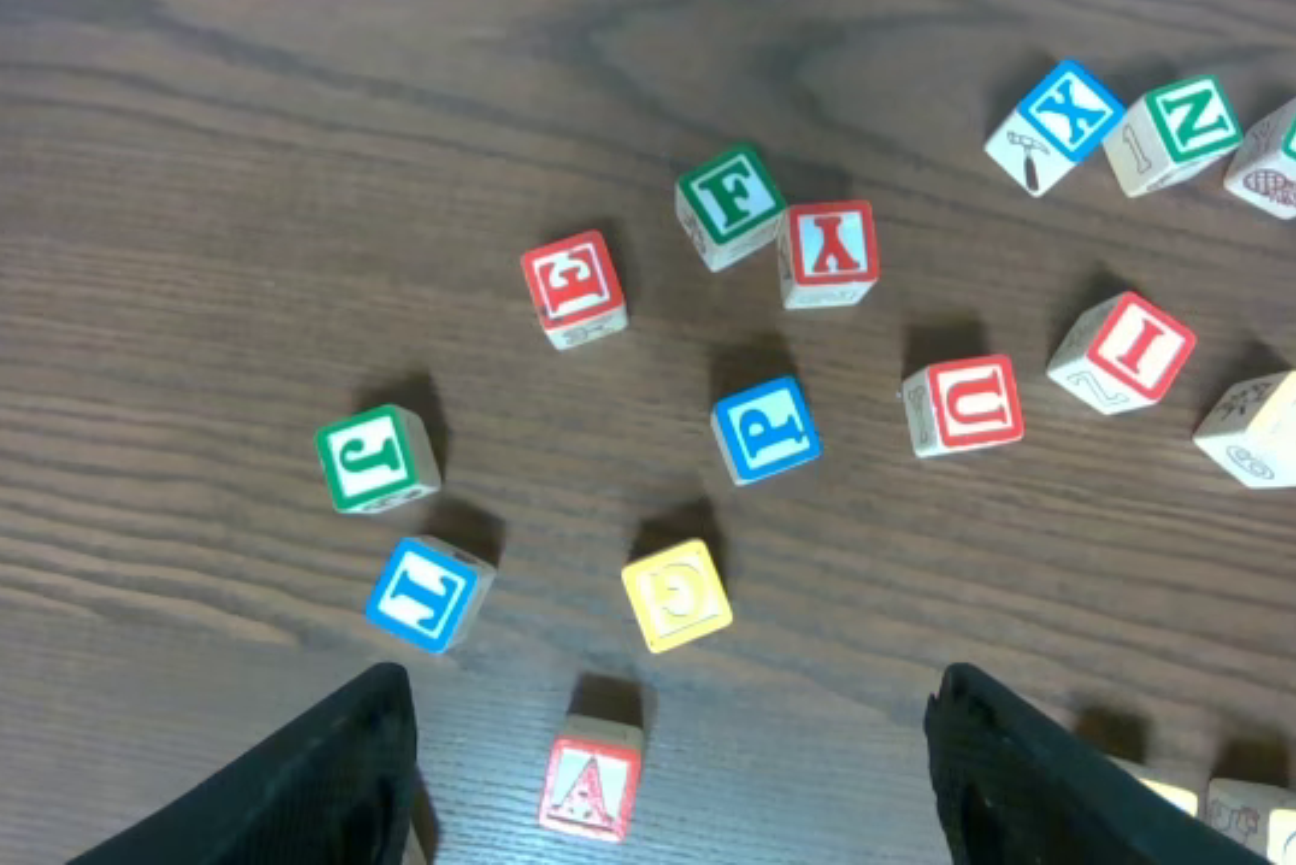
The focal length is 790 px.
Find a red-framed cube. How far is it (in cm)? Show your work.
Location: (572, 275)
Opposite edges: (533, 305), (615, 277)
Apparent size = √((615 − 533)² + (305 − 277)²) = 87 px
Actual size ≈ 3.0 cm
Depth = focal length × actual size ÷ apparent size = 790 × 3.0 ÷ 87 = 27.2 cm
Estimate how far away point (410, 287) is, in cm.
30.5
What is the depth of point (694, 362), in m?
0.302
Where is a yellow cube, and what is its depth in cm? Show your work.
Location: (673, 584)
Opposite edges: (660, 552), (693, 637)
Apparent size = √((693 − 660)² + (637 − 552)²) = 91 px
Actual size ≈ 3.0 cm
Depth = focal length × actual size ÷ apparent size = 790 × 3.0 ÷ 91 = 26.0 cm
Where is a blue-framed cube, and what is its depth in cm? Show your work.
Location: (764, 422)
Opposite edges: (721, 447), (809, 414)
Apparent size = √((809 − 721)² + (447 − 414)²) = 94 px
Actual size ≈ 3.2 cm
Depth = focal length × actual size ÷ apparent size = 790 × 3.2 ÷ 94 = 26.9 cm
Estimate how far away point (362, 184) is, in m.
0.310
